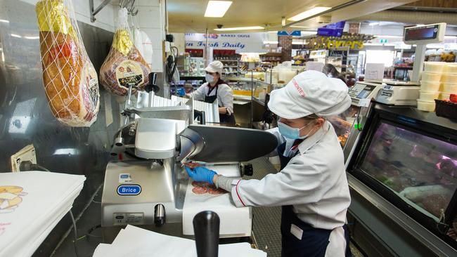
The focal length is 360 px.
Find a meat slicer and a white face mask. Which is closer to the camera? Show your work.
Meat slicer: pixel (163, 168), depth ≈ 113.6 cm
White face mask: pixel (292, 130), depth ≈ 142.1 cm
Comparison: 113.6 < 142.1
Answer: meat slicer
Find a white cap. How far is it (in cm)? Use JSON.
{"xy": [310, 96], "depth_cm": 129.9}
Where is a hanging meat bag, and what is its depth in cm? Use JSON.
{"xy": [124, 62], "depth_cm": 158.7}
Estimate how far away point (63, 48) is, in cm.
97.2
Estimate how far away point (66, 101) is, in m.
0.980
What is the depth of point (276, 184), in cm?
129.1
